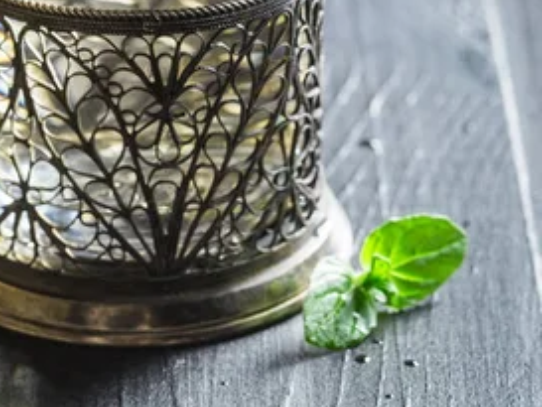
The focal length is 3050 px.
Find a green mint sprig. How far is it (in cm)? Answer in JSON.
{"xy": [382, 278], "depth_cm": 60.1}
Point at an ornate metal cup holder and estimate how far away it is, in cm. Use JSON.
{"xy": [132, 161], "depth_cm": 59.2}
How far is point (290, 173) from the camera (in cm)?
59.7
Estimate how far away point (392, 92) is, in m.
0.681
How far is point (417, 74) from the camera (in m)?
0.688
